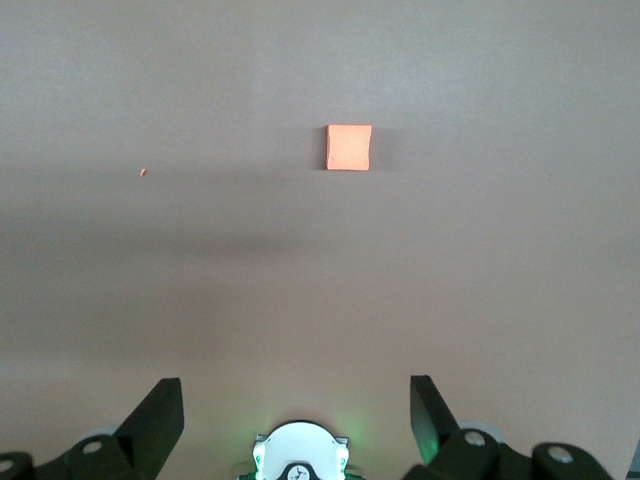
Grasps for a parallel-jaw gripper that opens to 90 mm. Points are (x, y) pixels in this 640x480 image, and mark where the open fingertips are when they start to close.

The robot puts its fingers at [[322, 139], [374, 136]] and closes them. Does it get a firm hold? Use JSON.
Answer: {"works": true}

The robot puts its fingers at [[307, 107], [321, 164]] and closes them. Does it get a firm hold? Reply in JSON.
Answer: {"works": false, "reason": "finger_hits_object"}

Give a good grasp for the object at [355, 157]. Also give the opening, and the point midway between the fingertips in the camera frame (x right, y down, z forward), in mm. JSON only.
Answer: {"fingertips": [[320, 147], [374, 147]], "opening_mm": 81, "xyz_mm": [38, -143, 588]}

